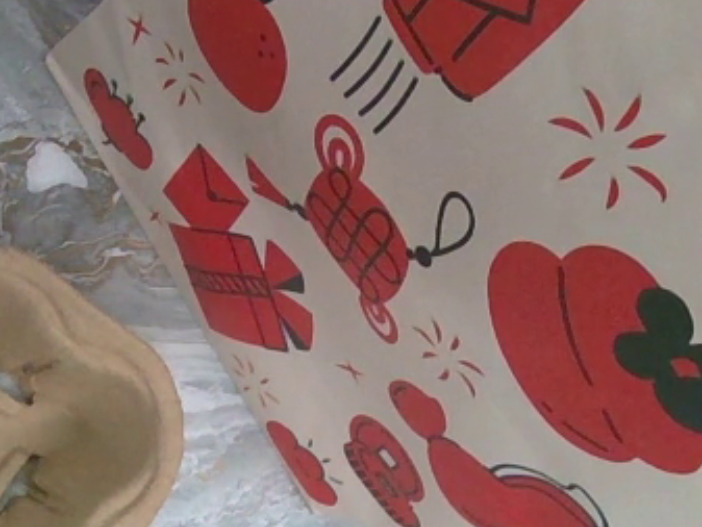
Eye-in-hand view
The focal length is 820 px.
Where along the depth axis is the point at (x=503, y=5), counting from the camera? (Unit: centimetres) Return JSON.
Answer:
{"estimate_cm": 15.6}
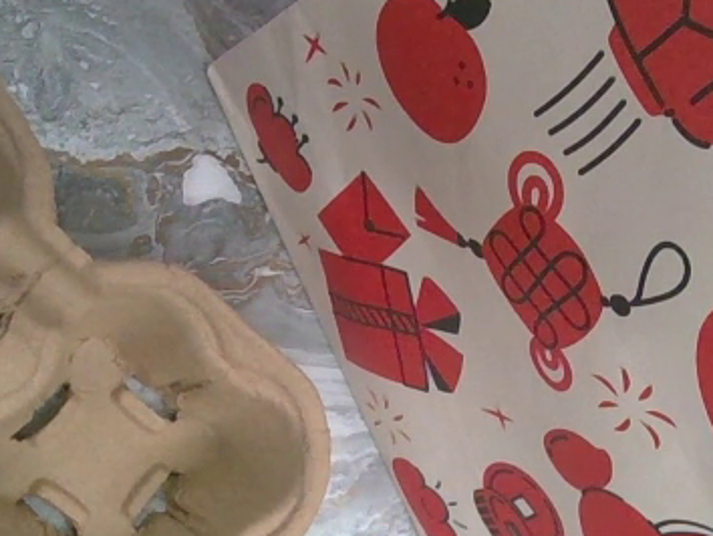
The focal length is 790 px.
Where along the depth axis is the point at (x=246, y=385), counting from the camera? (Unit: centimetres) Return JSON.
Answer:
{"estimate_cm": 23.4}
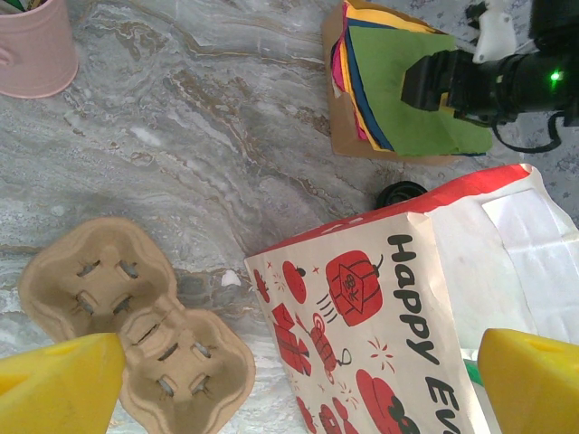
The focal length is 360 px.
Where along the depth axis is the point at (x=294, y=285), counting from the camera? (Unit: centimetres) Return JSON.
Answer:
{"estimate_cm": 30.4}
